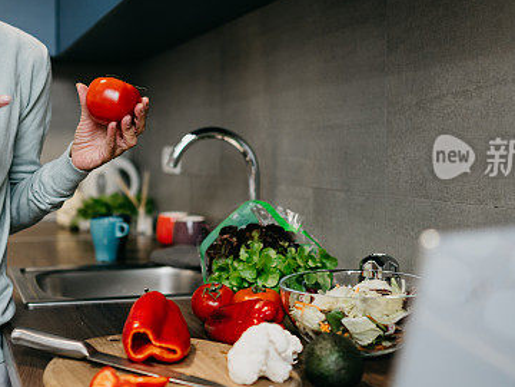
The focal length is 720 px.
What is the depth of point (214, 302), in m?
1.133
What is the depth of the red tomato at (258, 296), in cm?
109.8
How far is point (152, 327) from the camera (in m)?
0.958
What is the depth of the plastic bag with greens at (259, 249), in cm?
119.5
